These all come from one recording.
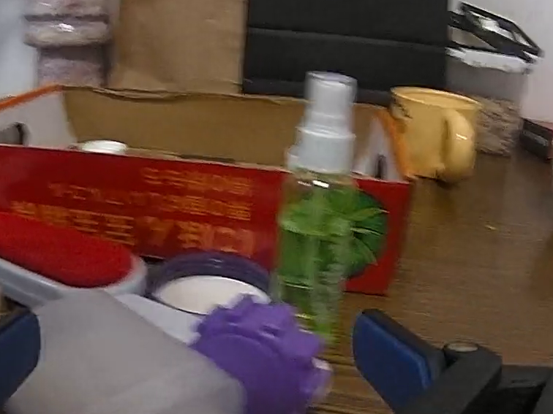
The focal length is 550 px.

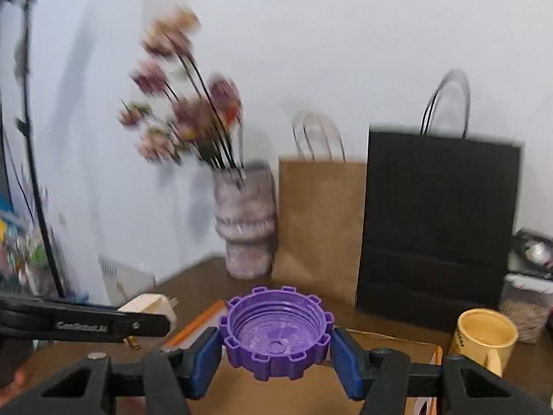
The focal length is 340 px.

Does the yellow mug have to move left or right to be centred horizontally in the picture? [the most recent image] left
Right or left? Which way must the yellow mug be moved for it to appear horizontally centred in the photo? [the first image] left
